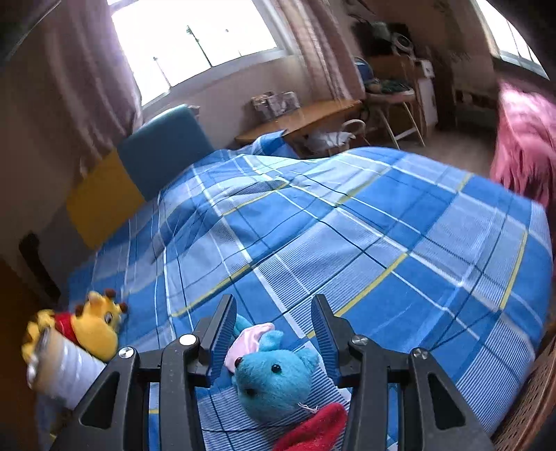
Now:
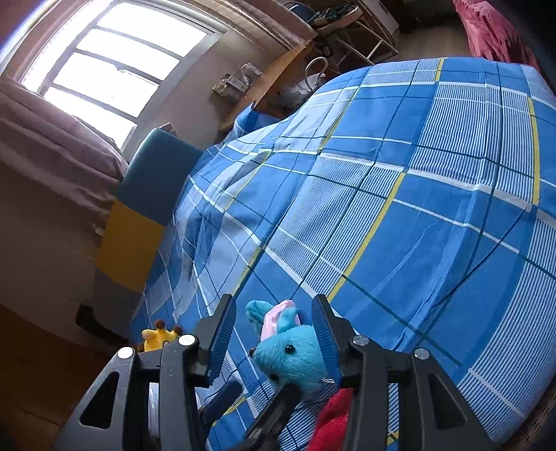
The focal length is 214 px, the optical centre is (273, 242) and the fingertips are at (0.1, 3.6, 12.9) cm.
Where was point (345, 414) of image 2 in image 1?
[315, 439]
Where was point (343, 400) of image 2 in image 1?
[317, 424]
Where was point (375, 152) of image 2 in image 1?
[388, 228]
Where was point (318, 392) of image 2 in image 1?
[288, 415]
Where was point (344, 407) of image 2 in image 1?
[317, 431]
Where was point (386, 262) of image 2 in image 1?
[373, 318]
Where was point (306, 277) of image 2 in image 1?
[291, 308]
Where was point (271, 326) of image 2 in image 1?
[253, 342]
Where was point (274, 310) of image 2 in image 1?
[256, 329]
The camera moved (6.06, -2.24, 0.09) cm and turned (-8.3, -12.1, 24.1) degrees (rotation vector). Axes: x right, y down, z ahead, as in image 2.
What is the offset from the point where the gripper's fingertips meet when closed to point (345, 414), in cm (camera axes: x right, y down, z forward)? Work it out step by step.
Same point in image 1: (315, 439)
Lens distortion: too large to triangulate
Depth ≈ 11.7 cm
Right of the camera ≈ 5.6 cm
Down from the camera ≈ 13.2 cm
From the fingertips = (right, down, depth) - fingertips = (5.6, 13.2, 11.7) - (0.1, 3.6, 12.9) = (5.5, 9.6, -1.2) cm
If I closed now, would that point be between the fingertips? no
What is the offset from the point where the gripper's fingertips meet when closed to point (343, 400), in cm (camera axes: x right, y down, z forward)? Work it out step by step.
Same point in image 1: (317, 424)
Lens distortion: too large to triangulate
Depth ≈ 12.2 cm
Right of the camera ≈ 5.3 cm
Down from the camera ≈ 11.9 cm
From the fingertips = (right, down, depth) - fingertips = (5.3, 11.9, 12.2) - (0.1, 3.6, 12.9) = (5.2, 8.3, -0.7) cm
If I closed now, would that point be between the fingertips? no
